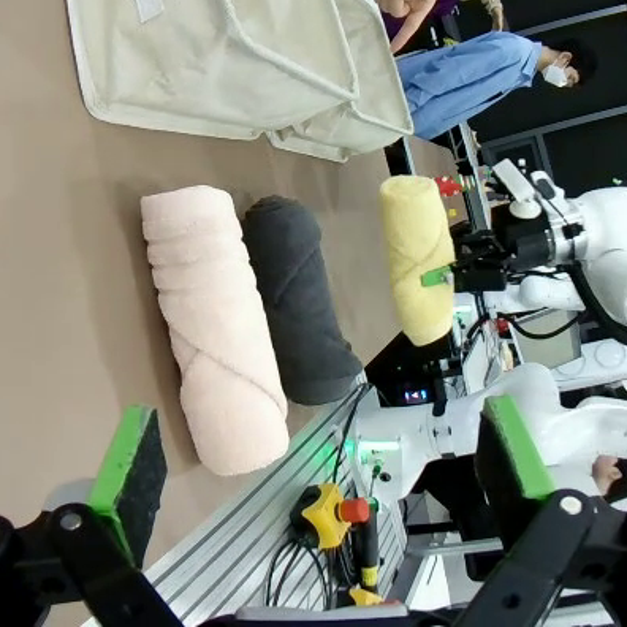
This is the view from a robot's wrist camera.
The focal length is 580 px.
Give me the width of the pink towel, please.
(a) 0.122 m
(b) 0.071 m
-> (b)
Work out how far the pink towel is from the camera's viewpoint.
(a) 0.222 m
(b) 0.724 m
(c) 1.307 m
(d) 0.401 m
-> (d)
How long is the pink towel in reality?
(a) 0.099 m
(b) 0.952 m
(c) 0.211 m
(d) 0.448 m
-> (c)
